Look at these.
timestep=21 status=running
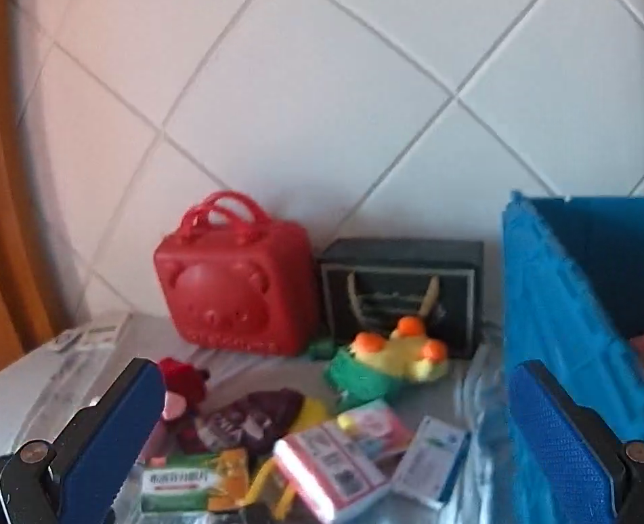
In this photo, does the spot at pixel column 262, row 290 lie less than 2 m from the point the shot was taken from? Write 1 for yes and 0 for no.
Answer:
1
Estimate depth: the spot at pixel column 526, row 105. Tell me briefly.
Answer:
About 0.658 m from the camera.
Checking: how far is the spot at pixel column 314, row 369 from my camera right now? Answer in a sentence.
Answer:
It's about 0.697 m away.
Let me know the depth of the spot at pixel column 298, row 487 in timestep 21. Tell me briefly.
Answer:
Looks like 0.422 m.
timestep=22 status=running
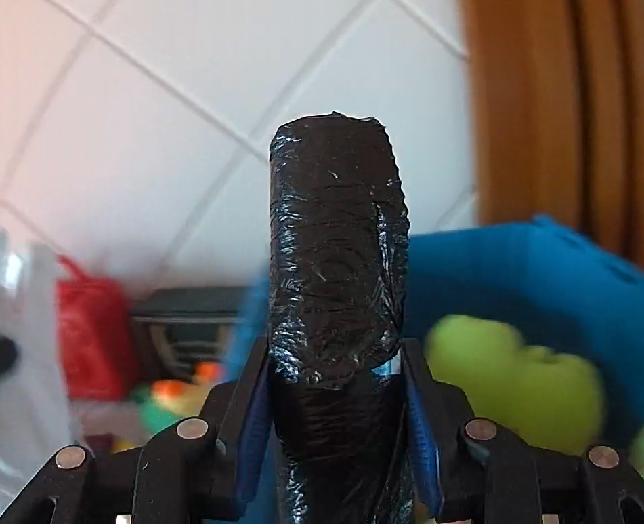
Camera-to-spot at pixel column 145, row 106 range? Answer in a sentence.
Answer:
The camera is 0.704 m from the spot at pixel column 145, row 106.
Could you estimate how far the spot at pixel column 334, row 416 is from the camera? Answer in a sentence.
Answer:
That's 0.095 m.
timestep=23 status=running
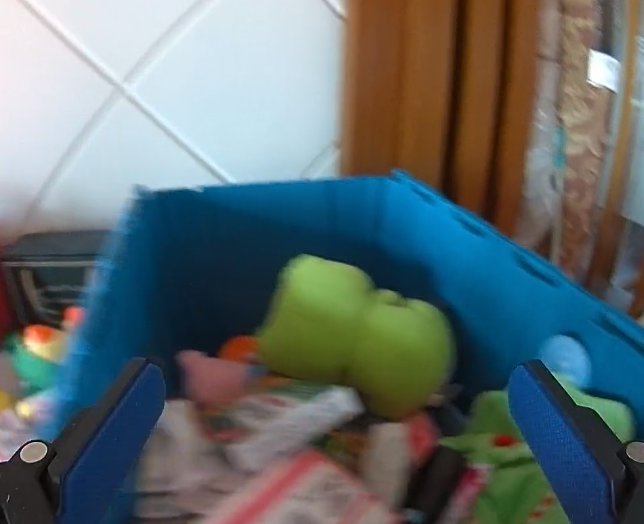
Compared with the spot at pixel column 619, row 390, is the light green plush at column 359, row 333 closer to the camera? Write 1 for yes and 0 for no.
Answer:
0
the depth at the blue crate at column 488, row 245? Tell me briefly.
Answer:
0.409 m from the camera.
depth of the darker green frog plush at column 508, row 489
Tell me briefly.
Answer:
Looks like 0.267 m.
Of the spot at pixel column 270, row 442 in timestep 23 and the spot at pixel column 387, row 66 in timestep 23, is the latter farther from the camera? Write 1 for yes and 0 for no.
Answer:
1
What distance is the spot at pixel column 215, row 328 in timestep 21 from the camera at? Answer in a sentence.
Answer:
The camera is 0.723 m from the spot at pixel column 215, row 328 in timestep 21.
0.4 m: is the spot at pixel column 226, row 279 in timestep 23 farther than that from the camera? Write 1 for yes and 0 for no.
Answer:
1
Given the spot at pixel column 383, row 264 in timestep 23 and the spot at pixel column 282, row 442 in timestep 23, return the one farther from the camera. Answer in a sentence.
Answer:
The spot at pixel column 383, row 264 in timestep 23 is further.
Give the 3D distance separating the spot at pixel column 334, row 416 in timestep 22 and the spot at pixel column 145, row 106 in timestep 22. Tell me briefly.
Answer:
Approximately 0.771 m.
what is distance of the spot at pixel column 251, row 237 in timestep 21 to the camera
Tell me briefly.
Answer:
About 0.663 m.
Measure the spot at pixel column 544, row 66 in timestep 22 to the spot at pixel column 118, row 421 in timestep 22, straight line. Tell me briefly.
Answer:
Estimated: 1.009 m.
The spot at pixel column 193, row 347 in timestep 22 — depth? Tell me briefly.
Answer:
0.697 m from the camera.
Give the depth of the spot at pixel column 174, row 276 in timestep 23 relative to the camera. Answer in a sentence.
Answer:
The spot at pixel column 174, row 276 in timestep 23 sits about 0.583 m away.
